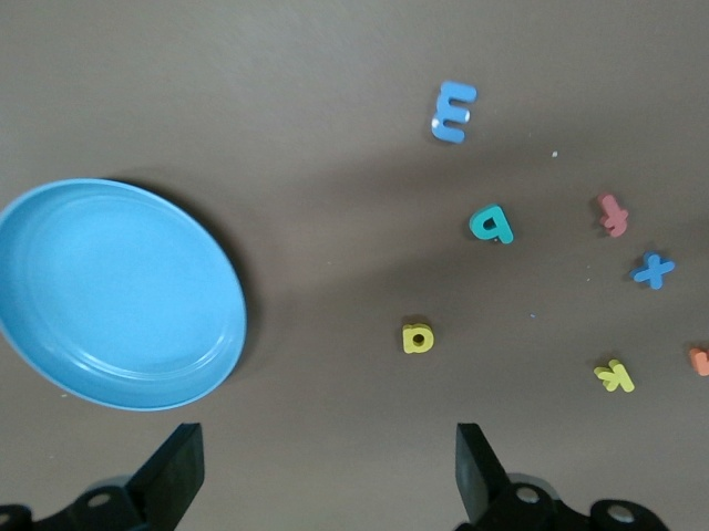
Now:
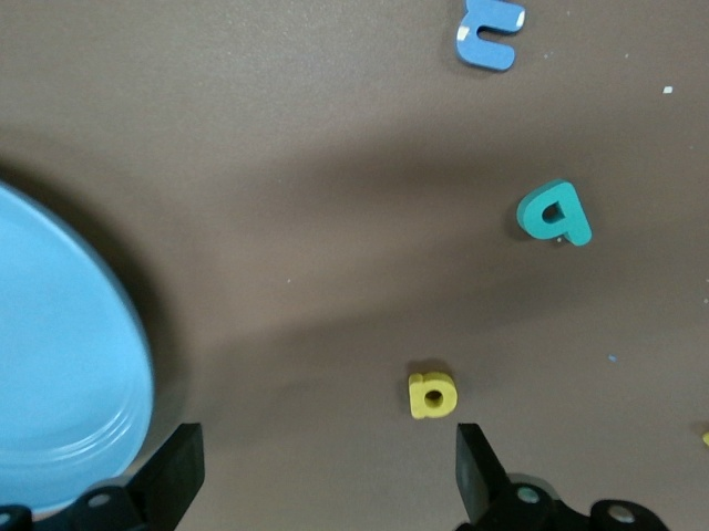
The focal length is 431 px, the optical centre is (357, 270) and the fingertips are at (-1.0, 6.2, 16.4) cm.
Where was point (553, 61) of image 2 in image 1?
[487, 138]
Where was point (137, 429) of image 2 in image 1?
[231, 354]
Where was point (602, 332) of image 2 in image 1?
[524, 298]
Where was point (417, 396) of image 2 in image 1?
[408, 338]
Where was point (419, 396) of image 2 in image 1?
[409, 338]
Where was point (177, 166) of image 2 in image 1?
[255, 181]
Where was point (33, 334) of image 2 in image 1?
[166, 292]
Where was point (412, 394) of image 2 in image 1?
[405, 336]
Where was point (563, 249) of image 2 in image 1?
[497, 246]
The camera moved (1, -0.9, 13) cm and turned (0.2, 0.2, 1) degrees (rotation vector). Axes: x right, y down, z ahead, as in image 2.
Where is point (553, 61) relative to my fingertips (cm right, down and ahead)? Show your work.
Match in image 1: (487, 138)
Lens distortion: small
Without the rotation = (487, 138) rotated by (-0.2, -0.2, -1) degrees = (483, 138)
Disparity in y = 138 - 61 = 77 px
Pixels from centre = 138 - 270 = -132 px
Depth = (focal length * move down - pixels from centre * move ahead) / disparity = (431 * (-0.9) - (-132) * 13) / 77 = (-387.9 - (-1716)) / 77 = 1328.1 / 77 = 17.2 cm
Right of the camera = (x - centre x) * depth / focal length = (553 - 357) * 17.2 / 431 = 7.8 cm
Down from the camera = (y - centre y) * depth / focal length = (61 - 270) * 17.2 / 431 = -8.3 cm
From the fingertips = (right, down, depth) - fingertips = (7.8, -8.3, 17.2) - (-1.0, 6.2, 16.4) = (8.8, -14.5, 0.8) cm
Between the fingers? no
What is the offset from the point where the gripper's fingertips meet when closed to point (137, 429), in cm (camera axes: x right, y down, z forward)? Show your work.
Match in image 1: (231, 354)
Lens distortion: small
Without the rotation = (231, 354) rotated by (-0.2, -0.2, -1) degrees = (231, 358)
Disparity in x = 231 - 137 = 94 px
Pixels from centre = 231 - 357 = -126 px
Depth = (focal length * move right - pixels from centre * move ahead) / disparity = (431 * 1 - (-126) * 13) / 94 = (431 - (-1638)) / 94 = 2069 / 94 = 22.0 cm
Right of the camera: about -11.4 cm
Down from the camera: about 8.3 cm
From the fingertips = (right, down, depth) - fingertips = (-11.4, 8.3, 22.0) - (-1.0, 6.2, 16.4) = (-10.4, 2.1, 5.6) cm
Between the fingers? no
